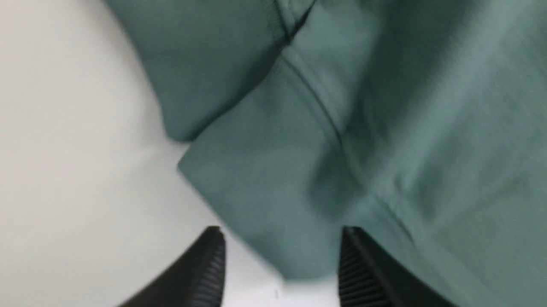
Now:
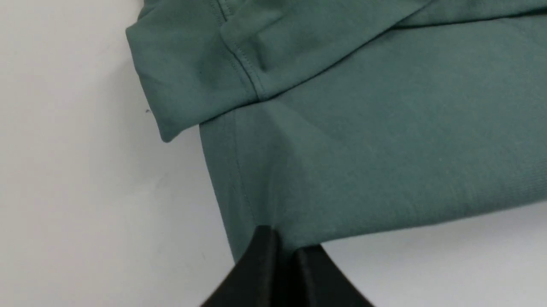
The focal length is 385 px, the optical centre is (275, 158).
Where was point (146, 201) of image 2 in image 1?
out of view
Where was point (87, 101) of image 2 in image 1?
out of view
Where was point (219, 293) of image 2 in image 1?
on the gripper
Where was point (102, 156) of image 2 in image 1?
out of view
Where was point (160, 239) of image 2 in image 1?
out of view
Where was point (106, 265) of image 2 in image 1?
out of view
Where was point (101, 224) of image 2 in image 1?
out of view
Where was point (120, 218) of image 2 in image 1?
out of view
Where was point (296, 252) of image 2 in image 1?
on the gripper
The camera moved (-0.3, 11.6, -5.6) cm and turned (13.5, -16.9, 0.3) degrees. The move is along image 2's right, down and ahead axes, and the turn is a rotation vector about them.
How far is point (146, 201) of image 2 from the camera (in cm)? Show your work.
In image 1: out of view, so can't triangulate
Depth ~ 26.1 cm
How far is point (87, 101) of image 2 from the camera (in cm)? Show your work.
In image 1: out of view, so can't triangulate
Depth ~ 27.0 cm
